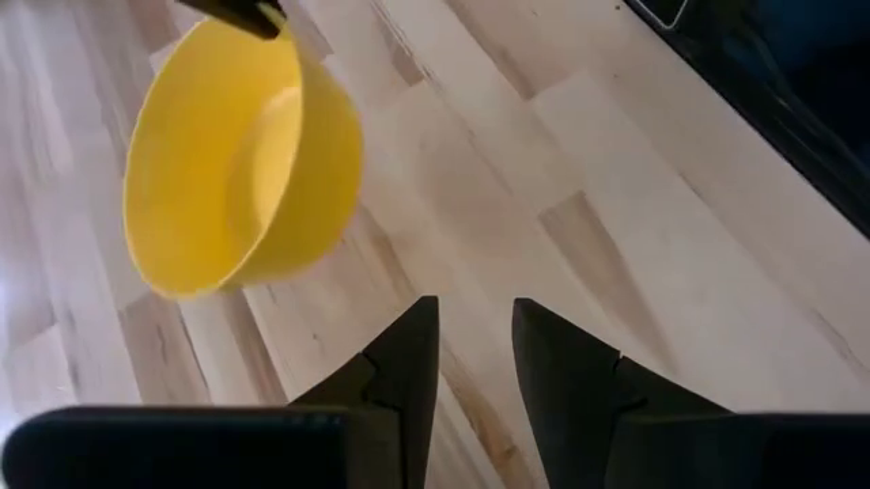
### I need to center on the yellow bowl at (x=246, y=155). Shift left or right?
left

### Give me the range from the camera to the yellow bowl at (x=246, y=155). In centimetres, please.
about 21.6 centimetres

### How big a vertical shift, in the gripper's own frame, aims the gripper at the yellow bowl at (x=246, y=155), in centimetres?
up: 2.5 centimetres

